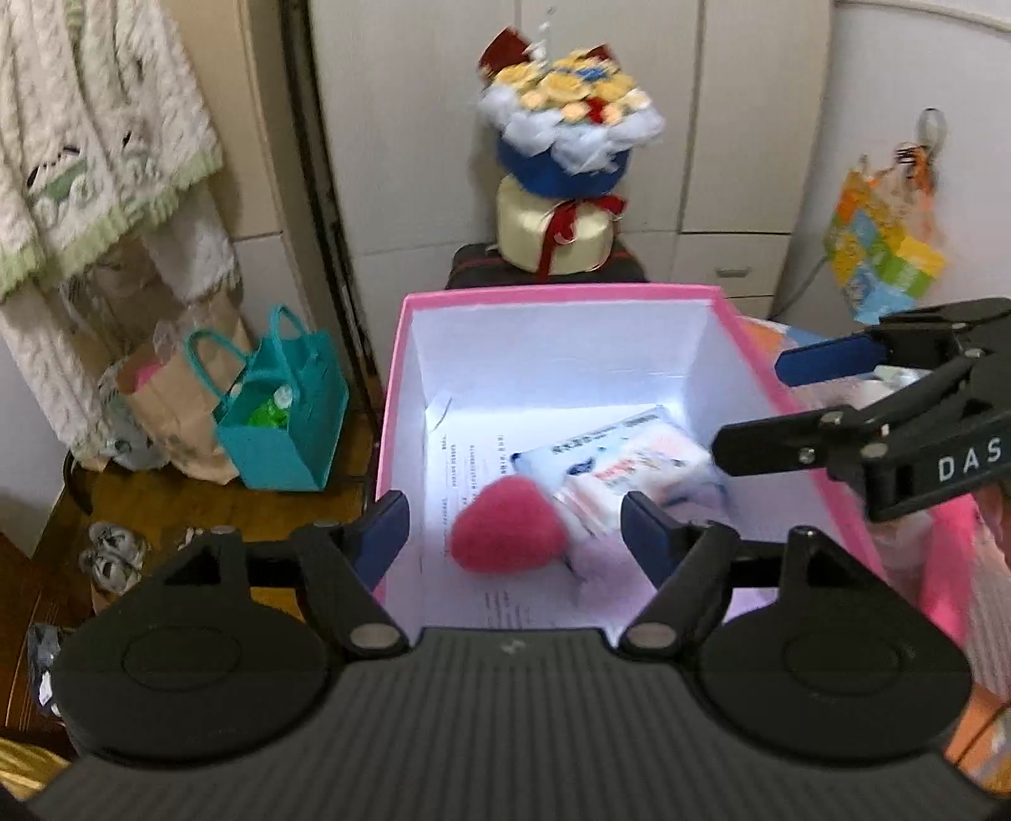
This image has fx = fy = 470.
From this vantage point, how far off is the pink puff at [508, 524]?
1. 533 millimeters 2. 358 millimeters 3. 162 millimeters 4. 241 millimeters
4.

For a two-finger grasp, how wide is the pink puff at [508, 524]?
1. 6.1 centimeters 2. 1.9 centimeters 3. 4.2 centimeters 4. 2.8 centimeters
1.

